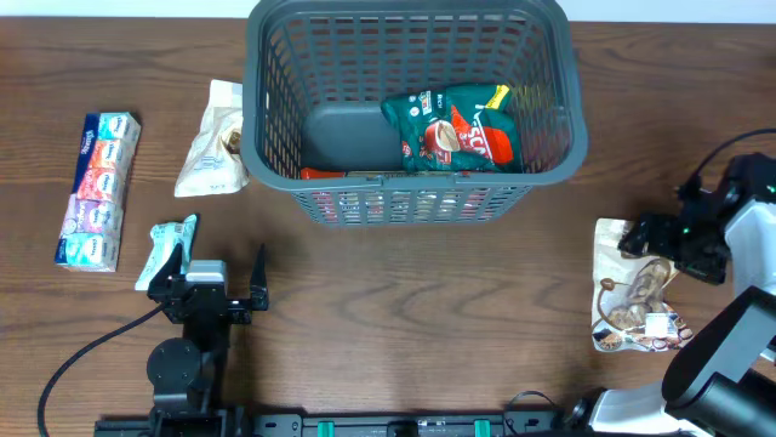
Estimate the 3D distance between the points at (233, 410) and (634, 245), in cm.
59.4
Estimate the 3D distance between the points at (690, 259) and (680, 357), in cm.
29.0
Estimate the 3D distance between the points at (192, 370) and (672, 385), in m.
0.465
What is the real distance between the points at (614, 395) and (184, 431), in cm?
50.2
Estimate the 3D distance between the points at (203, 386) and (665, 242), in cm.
63.1
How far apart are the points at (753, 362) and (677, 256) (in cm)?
34.6
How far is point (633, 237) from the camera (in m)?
0.799
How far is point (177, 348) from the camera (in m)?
0.588
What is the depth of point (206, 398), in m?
0.631
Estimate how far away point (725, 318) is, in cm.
46.5
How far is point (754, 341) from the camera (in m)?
0.442
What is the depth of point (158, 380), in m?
0.573
